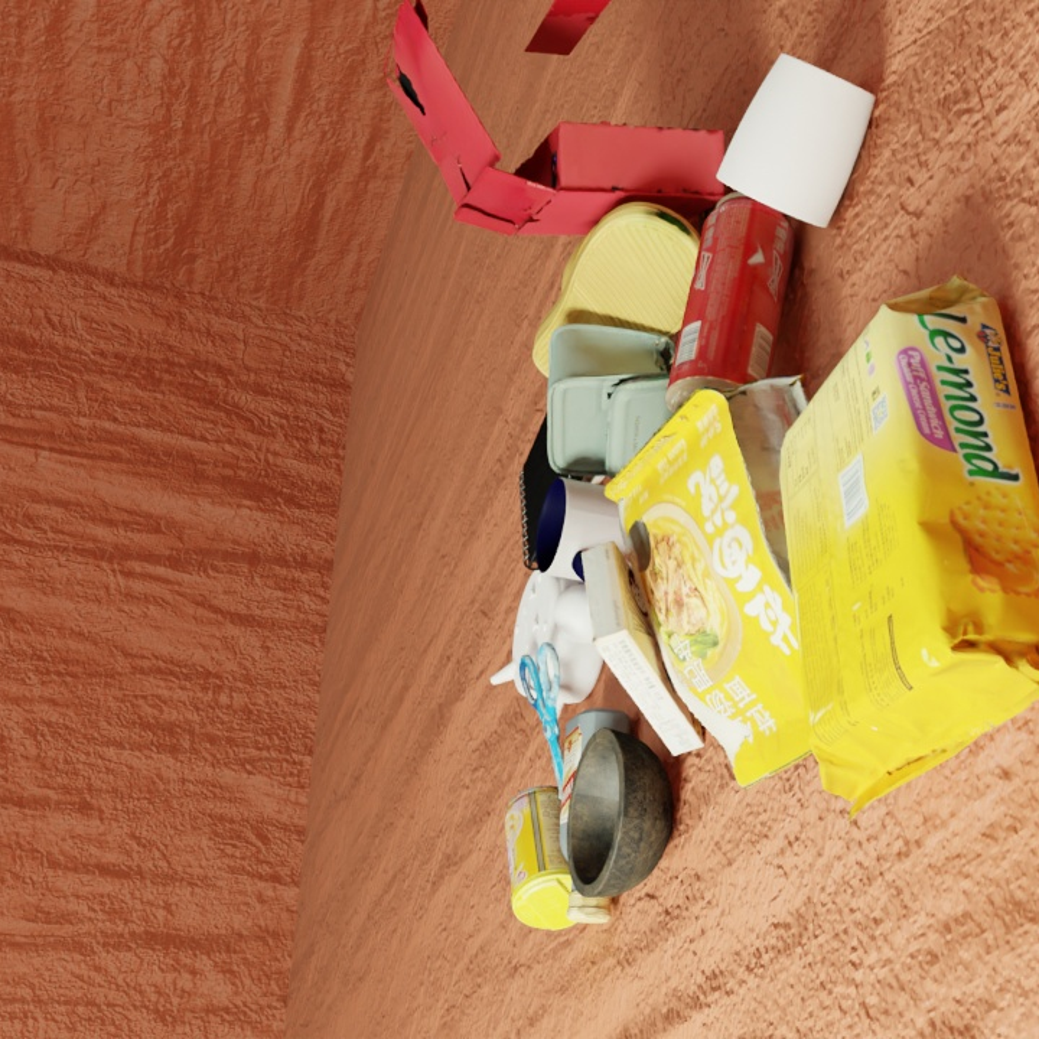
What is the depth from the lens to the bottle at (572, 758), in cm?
105.8
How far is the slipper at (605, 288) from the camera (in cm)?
106.5
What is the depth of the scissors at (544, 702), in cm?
114.3
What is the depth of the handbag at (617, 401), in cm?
105.9
